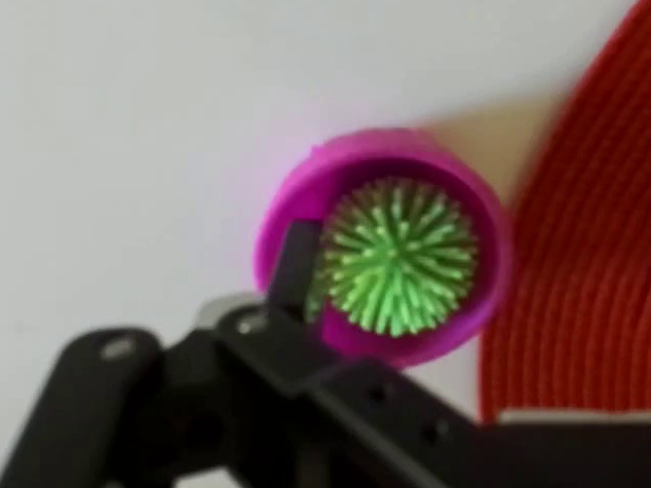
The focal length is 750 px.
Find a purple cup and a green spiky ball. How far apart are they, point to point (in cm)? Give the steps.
Purple cup: pixel (365, 156), depth ≈ 17.3 cm
Green spiky ball: pixel (396, 264), depth ≈ 17.3 cm
Gap across the image ≈ 2.6 cm
Depth gap = 17.3 - 17.3 = 0.0 cm
Total distance = √(gap across the image² + depth gap²) = √(2.6² + 0.0²) = 2.6 cm
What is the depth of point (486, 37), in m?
0.191
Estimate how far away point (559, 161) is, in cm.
20.2
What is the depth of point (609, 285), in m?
0.218
